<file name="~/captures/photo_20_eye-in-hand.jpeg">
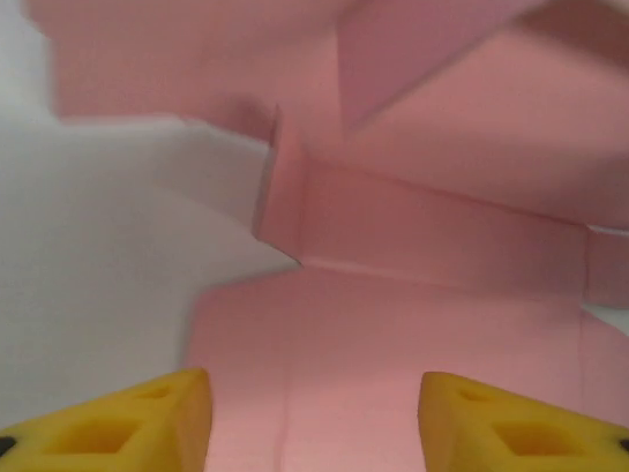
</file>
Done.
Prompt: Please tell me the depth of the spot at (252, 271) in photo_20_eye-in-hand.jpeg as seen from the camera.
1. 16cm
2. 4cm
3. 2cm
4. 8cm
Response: 1

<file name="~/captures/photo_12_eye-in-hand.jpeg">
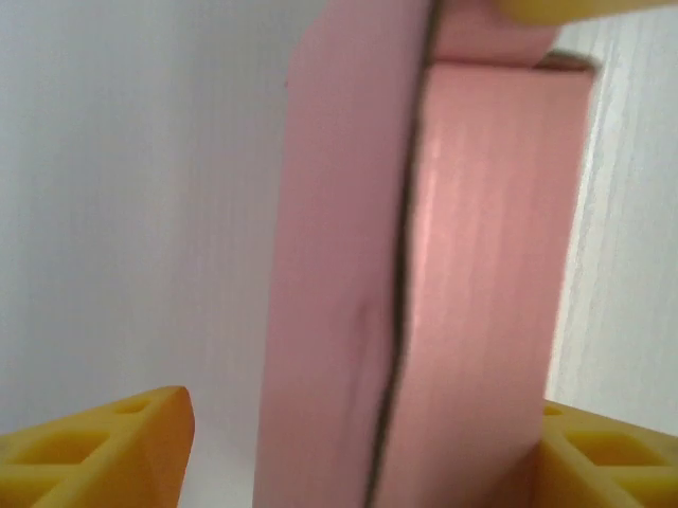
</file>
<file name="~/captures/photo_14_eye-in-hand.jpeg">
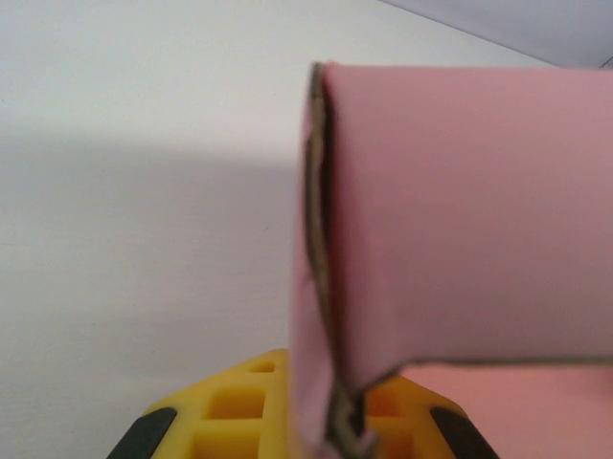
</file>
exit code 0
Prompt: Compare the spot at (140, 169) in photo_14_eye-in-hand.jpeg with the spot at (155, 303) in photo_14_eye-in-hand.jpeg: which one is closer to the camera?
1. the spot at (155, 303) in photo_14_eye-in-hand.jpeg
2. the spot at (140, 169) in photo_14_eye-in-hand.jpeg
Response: 1

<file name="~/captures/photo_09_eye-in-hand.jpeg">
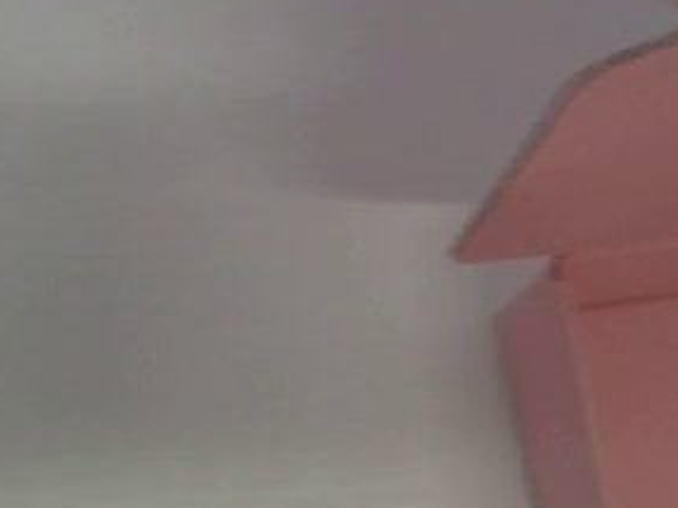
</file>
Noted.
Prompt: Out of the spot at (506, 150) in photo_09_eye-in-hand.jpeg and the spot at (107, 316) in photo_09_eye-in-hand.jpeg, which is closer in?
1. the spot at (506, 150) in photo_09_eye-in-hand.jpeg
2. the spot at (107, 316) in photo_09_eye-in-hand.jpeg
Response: 2

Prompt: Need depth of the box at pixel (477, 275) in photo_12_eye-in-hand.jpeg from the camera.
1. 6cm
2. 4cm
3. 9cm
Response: 1

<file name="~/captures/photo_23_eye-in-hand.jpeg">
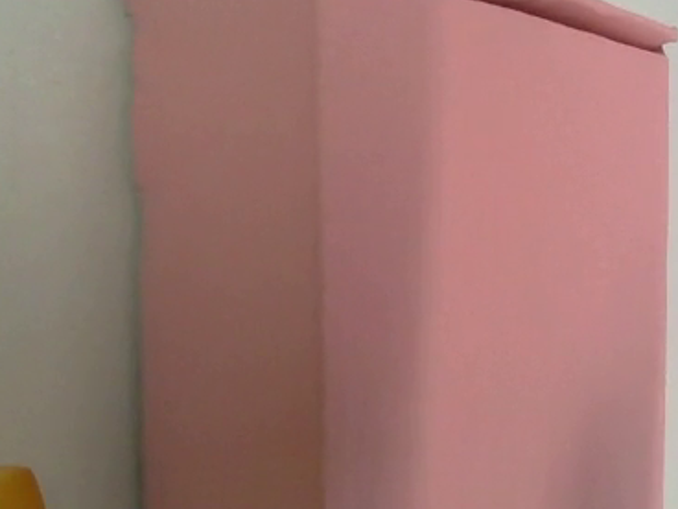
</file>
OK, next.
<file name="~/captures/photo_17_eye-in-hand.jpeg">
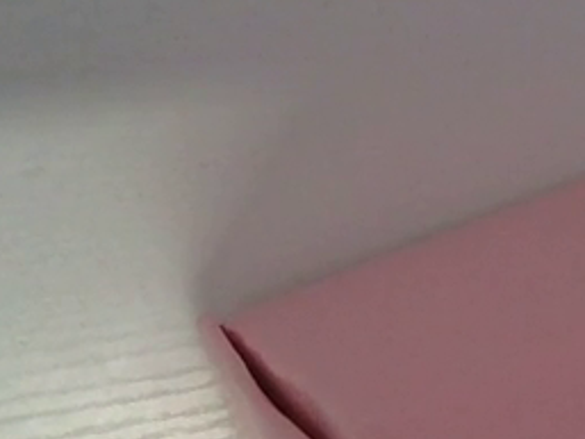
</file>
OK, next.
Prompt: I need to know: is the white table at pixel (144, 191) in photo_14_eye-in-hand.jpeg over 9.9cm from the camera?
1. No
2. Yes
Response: 2

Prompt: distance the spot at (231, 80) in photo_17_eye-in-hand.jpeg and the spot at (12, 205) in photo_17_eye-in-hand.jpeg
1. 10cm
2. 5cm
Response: 2

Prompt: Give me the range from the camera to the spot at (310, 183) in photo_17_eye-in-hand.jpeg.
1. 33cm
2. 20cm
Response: 2

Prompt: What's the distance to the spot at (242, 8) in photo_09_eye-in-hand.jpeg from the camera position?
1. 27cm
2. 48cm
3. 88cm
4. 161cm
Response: 1

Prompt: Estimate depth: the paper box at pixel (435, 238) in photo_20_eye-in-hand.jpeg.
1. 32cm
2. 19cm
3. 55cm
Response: 2

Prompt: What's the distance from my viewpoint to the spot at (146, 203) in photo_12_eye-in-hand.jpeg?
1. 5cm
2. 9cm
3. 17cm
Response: 3

